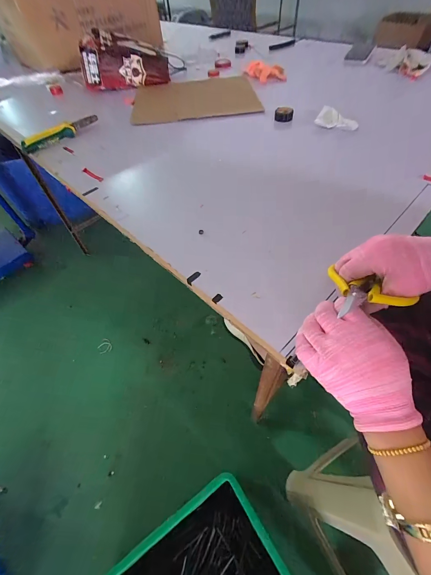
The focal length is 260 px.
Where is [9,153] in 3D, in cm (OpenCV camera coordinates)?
(-93.9, -61.3, 117.2)

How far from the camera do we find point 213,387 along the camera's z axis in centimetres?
93.9

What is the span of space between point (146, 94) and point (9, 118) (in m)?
0.514

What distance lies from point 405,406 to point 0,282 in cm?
162.5

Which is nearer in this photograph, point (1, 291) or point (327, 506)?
point (327, 506)

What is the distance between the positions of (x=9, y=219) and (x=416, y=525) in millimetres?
1770

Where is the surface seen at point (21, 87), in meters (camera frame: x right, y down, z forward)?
(-0.696, -0.718, 0.921)

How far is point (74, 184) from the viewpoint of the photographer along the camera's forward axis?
1.886 feet

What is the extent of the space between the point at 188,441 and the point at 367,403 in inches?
29.53

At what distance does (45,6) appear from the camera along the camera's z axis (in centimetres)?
97.1

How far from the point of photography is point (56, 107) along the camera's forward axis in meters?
0.961

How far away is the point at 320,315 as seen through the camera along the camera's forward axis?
265mm

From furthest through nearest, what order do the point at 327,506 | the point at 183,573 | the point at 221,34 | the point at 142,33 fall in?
the point at 221,34 → the point at 142,33 → the point at 183,573 → the point at 327,506

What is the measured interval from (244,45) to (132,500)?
184.7 centimetres

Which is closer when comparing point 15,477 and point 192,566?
point 192,566

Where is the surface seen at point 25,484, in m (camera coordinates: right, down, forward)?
(-0.610, 0.633, 0.824)

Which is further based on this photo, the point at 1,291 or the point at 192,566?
the point at 1,291

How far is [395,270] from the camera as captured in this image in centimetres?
27.0

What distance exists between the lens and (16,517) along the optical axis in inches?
29.85

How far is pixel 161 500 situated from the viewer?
75.2 cm

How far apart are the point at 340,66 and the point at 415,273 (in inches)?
41.09

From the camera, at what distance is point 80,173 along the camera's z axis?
586 mm

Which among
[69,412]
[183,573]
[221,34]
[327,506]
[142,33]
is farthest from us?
[221,34]
